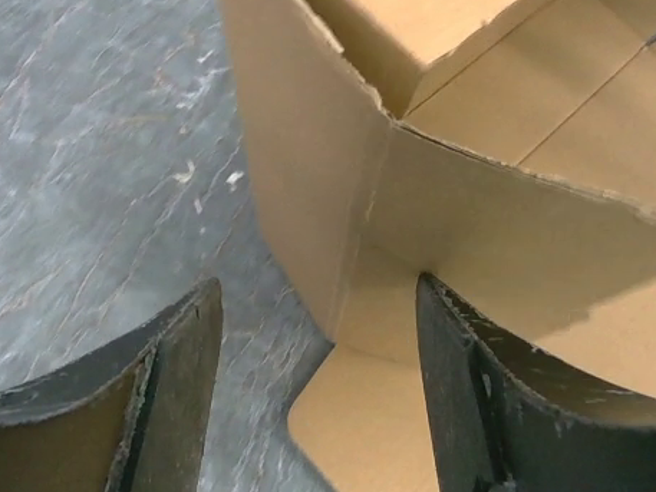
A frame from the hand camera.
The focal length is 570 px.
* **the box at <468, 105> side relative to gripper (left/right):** Right
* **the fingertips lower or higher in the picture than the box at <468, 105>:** Lower
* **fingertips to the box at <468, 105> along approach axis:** 16.6 centimetres
